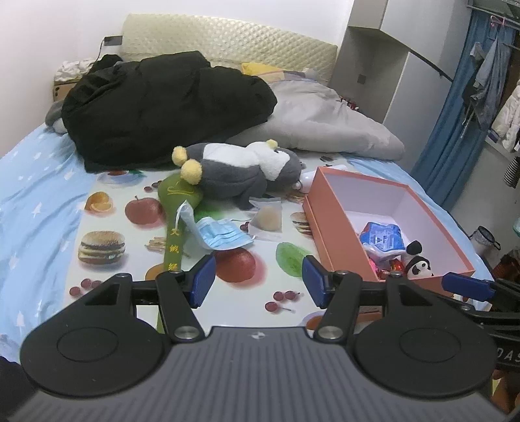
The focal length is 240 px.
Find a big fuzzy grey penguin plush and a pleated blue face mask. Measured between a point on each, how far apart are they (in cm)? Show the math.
Big fuzzy grey penguin plush: at (226, 170), depth ≈ 50.9 cm
Pleated blue face mask: at (219, 235), depth ≈ 47.1 cm
Difference across the image ≈ 13.2 cm
Depth difference = 50.9 - 47.1 = 3.8 cm
Total distance = √(difference across the image² + depth difference²) = √(13.2² + 3.8²) = 13.7 cm
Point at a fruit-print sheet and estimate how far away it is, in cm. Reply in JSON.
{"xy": [122, 214], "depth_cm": 46.2}
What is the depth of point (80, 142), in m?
0.540
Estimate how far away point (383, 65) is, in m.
1.771
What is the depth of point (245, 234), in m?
0.503
